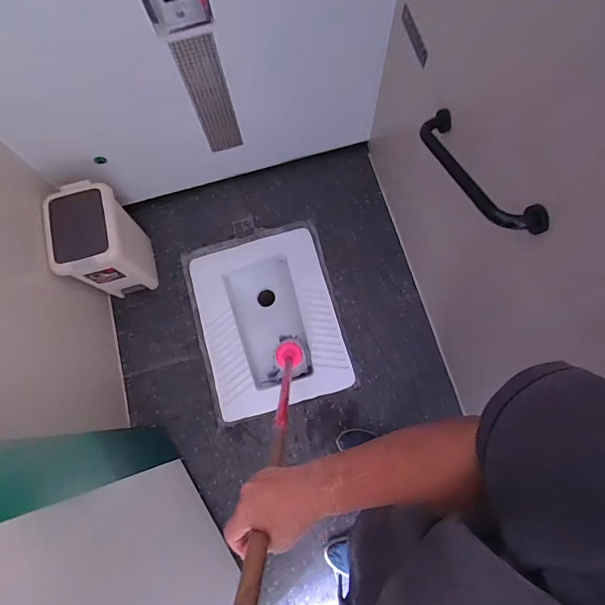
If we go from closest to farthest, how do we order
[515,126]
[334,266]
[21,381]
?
[515,126] < [21,381] < [334,266]

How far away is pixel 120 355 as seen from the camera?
52.41 inches

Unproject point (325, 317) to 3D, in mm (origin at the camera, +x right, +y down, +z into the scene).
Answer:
(77, 50, 1354)

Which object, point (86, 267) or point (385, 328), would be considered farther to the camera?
point (385, 328)

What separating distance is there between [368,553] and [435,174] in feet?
2.282

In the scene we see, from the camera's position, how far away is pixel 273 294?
5.033ft

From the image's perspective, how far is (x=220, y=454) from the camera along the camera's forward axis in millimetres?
1275

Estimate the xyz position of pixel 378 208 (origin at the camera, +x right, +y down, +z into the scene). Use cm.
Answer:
(26.5, -32.6, 142.5)

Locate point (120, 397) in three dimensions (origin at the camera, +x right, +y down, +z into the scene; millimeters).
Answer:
(-564, 293, 1270)

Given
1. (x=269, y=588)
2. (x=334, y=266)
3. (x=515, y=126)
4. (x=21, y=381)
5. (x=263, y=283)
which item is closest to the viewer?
(x=515, y=126)

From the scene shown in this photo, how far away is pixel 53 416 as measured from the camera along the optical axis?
3.483 ft

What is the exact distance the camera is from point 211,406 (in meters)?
1.306

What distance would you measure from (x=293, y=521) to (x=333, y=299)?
3.172 ft

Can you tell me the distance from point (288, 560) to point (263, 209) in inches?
43.57

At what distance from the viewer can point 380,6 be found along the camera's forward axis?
1221 mm

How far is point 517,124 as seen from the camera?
667 millimetres

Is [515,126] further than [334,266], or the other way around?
[334,266]

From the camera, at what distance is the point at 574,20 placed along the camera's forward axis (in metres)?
0.543

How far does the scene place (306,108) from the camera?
1.449 metres

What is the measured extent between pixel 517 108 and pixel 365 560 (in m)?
0.704

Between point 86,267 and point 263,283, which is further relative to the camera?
point 263,283

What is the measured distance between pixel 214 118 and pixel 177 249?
474 millimetres

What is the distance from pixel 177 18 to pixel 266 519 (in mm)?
930
